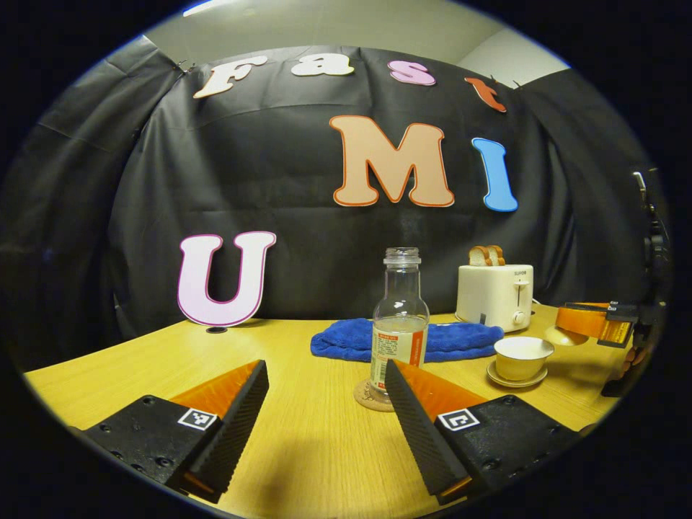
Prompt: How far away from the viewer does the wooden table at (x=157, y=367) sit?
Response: 23.9cm

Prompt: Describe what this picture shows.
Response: A two-fingered gripper reaches over a wooden table with a glass bottle, a blue cloth, a toaster and a white cup, in front of a black curtain decorated with colourful letters, with another gripper at the right.

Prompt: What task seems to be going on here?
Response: Reaching to grasp a glass bottle

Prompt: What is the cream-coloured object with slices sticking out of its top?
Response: A toaster with bread in it

